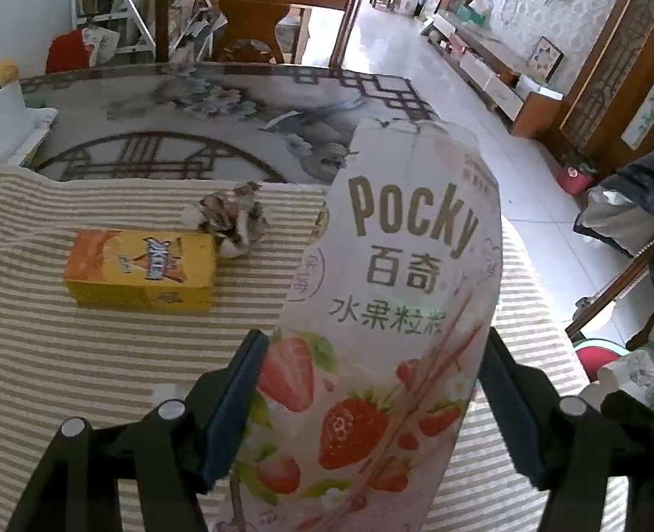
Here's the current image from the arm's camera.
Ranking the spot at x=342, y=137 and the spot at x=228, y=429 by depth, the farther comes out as the spot at x=342, y=137.
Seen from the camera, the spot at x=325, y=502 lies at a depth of 0.084 metres.
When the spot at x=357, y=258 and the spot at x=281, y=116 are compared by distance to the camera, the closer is the spot at x=357, y=258.
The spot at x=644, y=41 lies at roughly 1.243 metres from the camera.
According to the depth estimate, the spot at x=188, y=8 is 1.180 metres from the camera.
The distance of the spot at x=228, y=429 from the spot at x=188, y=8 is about 1.645 metres.
